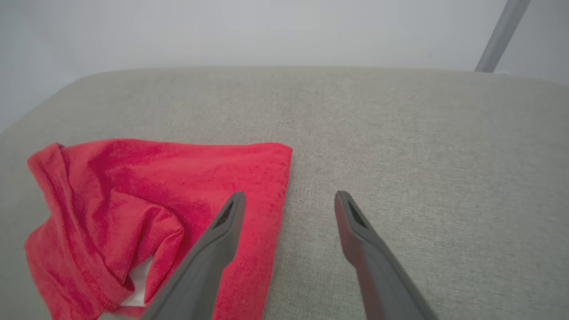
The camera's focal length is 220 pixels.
Give me the range from the camera to pixel <85, 251>. Measure in inches. Return JSON.
Answer: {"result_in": 6.0}
Report the depth value at pixel <444, 200>. Measure in inches. Return JSON.
Answer: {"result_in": 7.6}
How far would I have to move to get from pixel <48, 59> to pixel <86, 93> in a straight line in inches? Return JSON.
Answer: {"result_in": 23.7}
What is the depth value of pixel <86, 93> in inches? Return JSON.
Answer: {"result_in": 18.0}
how far between pixel <444, 200> and pixel <330, 214>
Measure in inches. Return JSON.
Answer: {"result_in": 4.1}
Pixel <358, 252> is how far from the camera in inches? Return JSON.
Answer: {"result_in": 3.0}
How far is pixel <502, 39> to pixel <358, 252> in inches? Return JSON.
Answer: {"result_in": 25.3}
